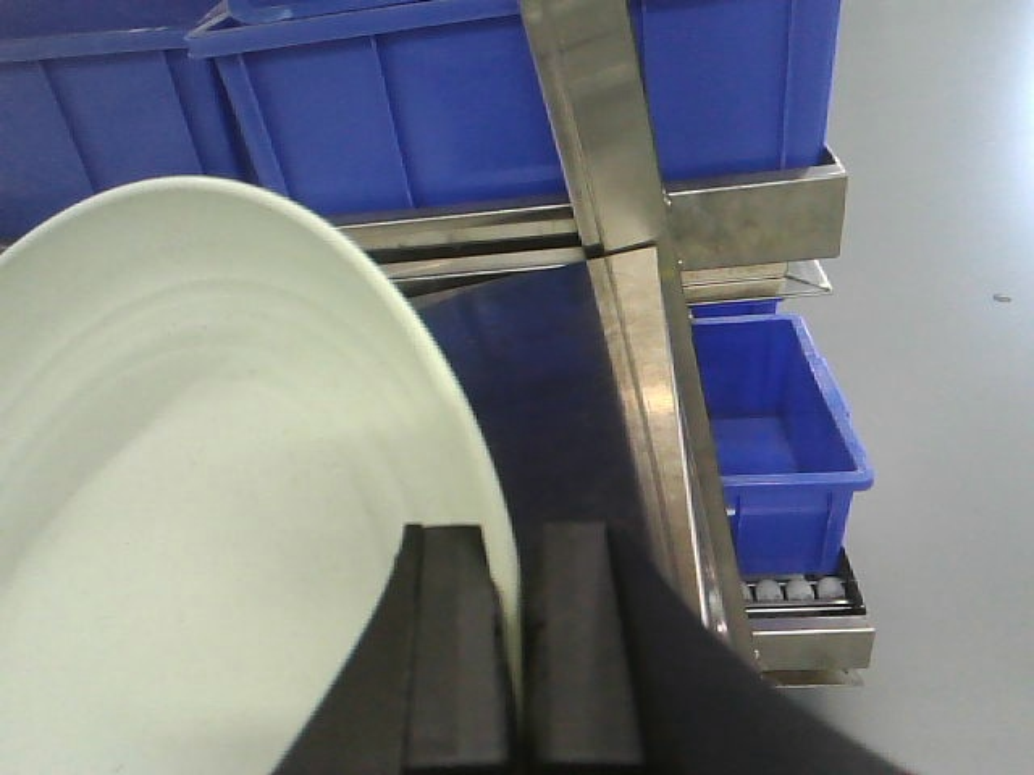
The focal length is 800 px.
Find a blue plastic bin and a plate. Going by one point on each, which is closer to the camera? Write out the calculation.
Blue plastic bin: at (792, 456), depth ≈ 113.9 cm
Plate: at (231, 410), depth ≈ 18.4 cm
Comparison: 18.4 < 113.9
Closer to the camera: plate
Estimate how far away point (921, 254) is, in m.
1.753
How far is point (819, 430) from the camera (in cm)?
102.1
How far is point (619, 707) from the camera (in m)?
0.080
